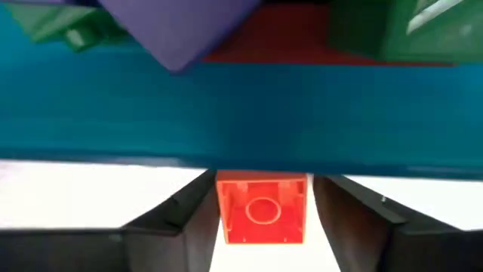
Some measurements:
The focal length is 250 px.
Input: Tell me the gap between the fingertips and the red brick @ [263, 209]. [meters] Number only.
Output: 0.020
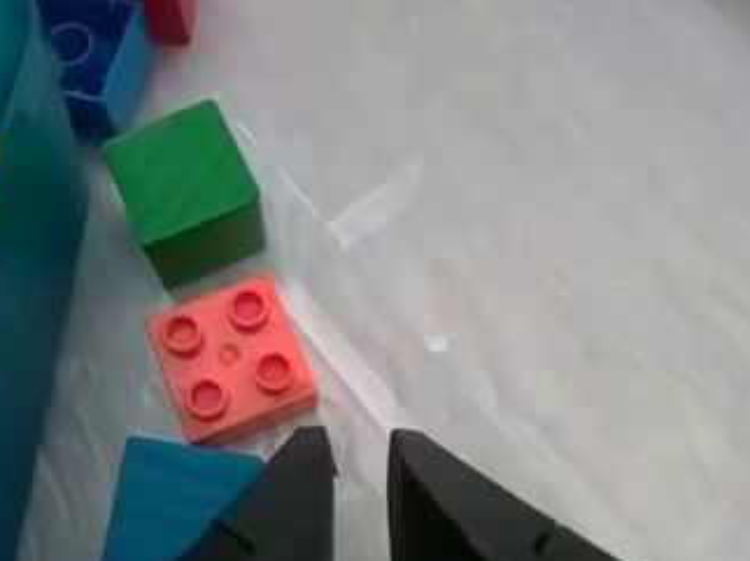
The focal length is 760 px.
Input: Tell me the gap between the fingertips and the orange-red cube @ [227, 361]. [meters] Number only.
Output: 0.074
